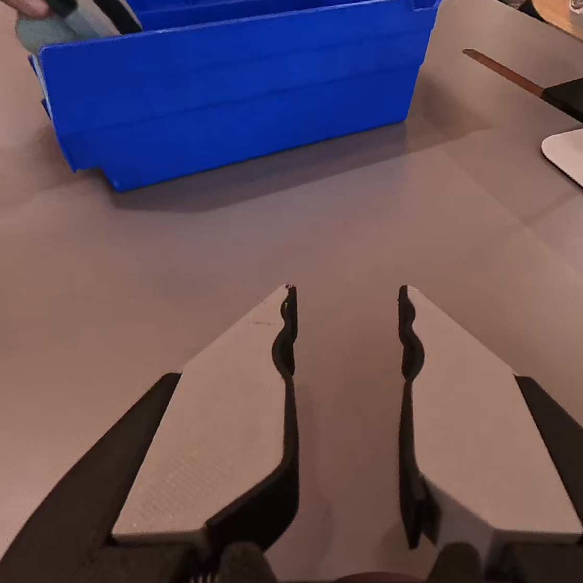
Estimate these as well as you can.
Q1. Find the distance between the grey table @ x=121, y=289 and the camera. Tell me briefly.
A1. It's about 27.9 cm away.

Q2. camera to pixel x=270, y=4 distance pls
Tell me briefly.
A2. The camera is 47.6 cm from pixel x=270, y=4.

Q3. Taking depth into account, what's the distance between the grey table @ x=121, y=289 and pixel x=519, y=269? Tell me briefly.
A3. approx 26.2 cm

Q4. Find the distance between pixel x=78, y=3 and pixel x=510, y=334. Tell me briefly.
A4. Roughly 34.1 cm.

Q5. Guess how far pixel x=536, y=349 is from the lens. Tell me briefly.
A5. It's about 22.9 cm away.

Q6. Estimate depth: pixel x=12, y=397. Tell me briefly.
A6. 23.2 cm or so.

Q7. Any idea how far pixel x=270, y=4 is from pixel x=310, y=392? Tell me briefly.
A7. About 43.5 cm.

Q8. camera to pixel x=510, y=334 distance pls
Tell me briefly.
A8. The depth is 23.7 cm.

